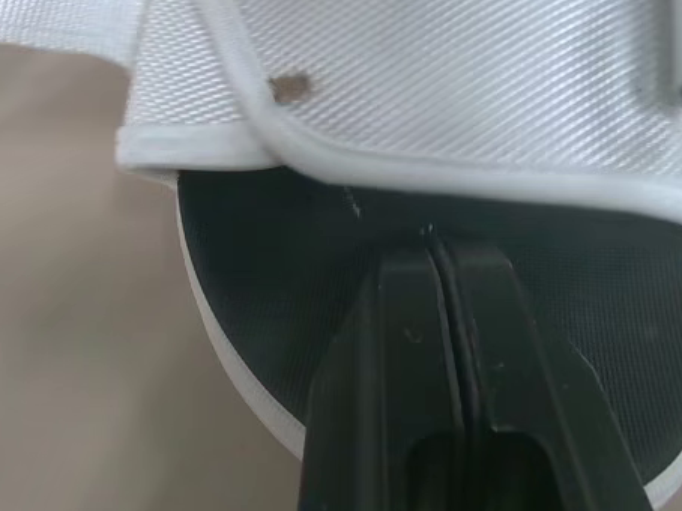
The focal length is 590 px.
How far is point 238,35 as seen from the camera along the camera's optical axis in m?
0.091

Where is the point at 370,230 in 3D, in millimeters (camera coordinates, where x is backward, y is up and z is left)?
(-96, 4, -5)

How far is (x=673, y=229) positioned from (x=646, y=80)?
0.085ft

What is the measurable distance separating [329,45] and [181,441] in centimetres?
7.3

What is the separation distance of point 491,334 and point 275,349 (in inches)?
1.60

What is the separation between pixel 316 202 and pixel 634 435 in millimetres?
61

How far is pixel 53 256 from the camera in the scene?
0.137 metres

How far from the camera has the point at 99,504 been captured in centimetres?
10.7

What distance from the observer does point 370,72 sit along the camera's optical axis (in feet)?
0.282

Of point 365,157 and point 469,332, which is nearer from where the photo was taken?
point 469,332

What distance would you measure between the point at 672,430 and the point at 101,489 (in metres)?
0.096

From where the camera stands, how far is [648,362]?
0.090 m

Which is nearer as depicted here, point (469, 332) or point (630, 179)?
point (469, 332)

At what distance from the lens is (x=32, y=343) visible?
0.413 ft

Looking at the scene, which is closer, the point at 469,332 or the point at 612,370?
the point at 469,332

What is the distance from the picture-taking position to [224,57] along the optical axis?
91 millimetres

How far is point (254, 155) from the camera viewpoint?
0.090m

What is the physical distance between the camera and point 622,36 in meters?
0.088

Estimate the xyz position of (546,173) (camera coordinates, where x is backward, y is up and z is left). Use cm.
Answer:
(-8.2, 1.2, -2.9)

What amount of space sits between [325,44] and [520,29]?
3.0 centimetres

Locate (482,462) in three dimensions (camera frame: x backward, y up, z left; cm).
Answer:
(-5.8, -2.0, -1.4)
